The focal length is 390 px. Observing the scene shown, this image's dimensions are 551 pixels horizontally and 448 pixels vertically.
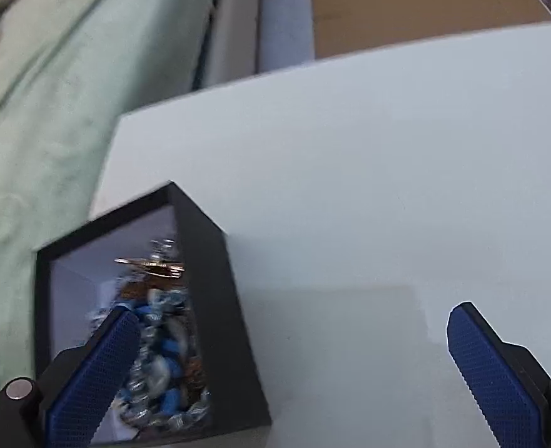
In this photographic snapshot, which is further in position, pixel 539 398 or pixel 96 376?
pixel 96 376

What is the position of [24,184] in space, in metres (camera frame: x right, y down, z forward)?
(-0.278, -0.039, 0.360)

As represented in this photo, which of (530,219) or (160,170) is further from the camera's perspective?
(160,170)

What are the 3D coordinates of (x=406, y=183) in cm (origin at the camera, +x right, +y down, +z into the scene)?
(7.4, -2.2, 20.8)

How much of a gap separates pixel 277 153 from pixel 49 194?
24.0 cm

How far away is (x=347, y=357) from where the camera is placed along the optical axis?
0.179 metres

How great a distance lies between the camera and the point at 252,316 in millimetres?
207

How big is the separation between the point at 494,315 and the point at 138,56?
0.452 m

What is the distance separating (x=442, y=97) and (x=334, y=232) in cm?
11.4

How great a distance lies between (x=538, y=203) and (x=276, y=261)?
15.0 cm

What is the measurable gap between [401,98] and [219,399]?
0.207 metres

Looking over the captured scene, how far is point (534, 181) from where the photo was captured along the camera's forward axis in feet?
0.582

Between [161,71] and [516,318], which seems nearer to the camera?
[516,318]

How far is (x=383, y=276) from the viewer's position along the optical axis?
7.50 inches

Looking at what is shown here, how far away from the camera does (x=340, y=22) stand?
0.987 meters

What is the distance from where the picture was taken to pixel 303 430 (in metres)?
0.170

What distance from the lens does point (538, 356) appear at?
0.143 m

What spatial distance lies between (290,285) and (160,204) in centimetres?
8.2

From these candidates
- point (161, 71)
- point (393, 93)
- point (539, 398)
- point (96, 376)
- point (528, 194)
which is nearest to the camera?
point (539, 398)

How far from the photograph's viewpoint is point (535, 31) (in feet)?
0.704

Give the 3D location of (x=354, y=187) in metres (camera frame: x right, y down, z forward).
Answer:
(0.046, -0.021, 0.219)

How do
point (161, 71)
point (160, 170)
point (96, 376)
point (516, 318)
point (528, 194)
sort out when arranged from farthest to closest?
point (161, 71)
point (160, 170)
point (528, 194)
point (516, 318)
point (96, 376)

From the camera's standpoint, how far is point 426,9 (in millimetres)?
895
